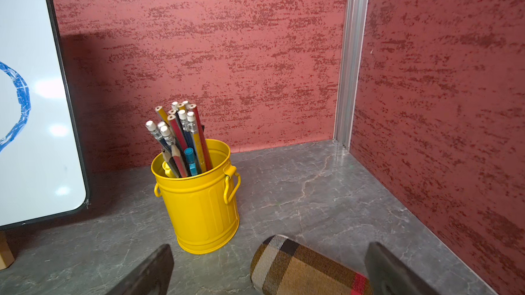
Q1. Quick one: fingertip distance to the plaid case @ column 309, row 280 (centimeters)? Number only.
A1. 12.6

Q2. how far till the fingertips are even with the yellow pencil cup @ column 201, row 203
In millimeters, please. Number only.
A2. 113

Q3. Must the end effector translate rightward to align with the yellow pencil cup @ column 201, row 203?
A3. No.

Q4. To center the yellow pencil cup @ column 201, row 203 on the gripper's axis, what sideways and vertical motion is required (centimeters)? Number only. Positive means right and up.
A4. [-7.7, -7.1]

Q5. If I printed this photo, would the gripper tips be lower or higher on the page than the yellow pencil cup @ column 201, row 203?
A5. Lower.

